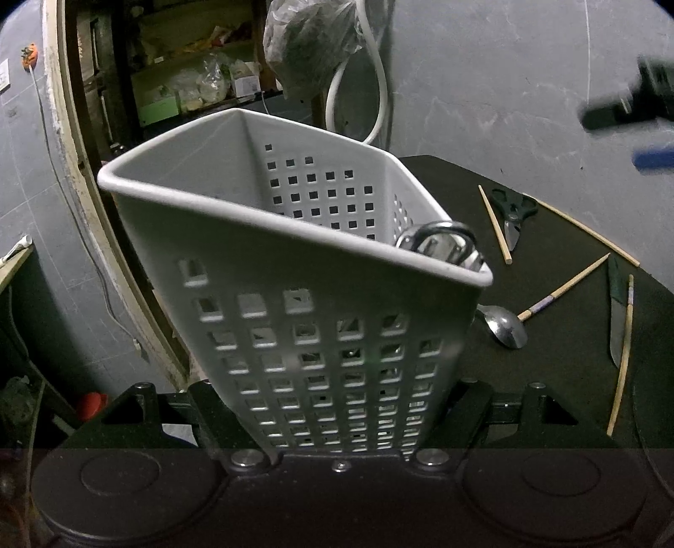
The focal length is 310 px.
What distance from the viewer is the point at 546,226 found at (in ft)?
1.212

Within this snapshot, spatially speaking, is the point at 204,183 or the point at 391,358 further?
the point at 204,183

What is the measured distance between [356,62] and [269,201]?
0.720 metres

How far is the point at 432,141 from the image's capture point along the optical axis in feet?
2.096

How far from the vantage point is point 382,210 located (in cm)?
15.2

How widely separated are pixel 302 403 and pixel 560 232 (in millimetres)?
429

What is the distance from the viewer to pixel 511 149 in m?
0.447

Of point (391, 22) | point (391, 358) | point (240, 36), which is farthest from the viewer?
point (240, 36)

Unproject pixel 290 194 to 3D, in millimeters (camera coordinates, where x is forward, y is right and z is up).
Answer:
(149, -25, 47)

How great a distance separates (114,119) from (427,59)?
1419 mm

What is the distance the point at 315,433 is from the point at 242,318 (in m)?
0.051

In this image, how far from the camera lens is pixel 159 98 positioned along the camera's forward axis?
144.0 centimetres

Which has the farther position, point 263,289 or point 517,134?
point 517,134

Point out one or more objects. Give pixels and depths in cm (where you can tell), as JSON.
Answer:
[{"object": "dark table", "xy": [556, 337], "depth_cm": 22.1}, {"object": "spoon", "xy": [503, 329], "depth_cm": 22.3}, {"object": "knife", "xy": [615, 319]}, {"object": "white slotted basket", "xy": [269, 303], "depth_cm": 6.4}]

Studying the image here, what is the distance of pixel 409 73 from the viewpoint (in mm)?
607

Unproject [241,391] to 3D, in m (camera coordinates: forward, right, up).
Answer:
(0.081, -0.028, -0.028)

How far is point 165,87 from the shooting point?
1419mm

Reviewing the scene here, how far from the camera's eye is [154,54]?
123.7 centimetres
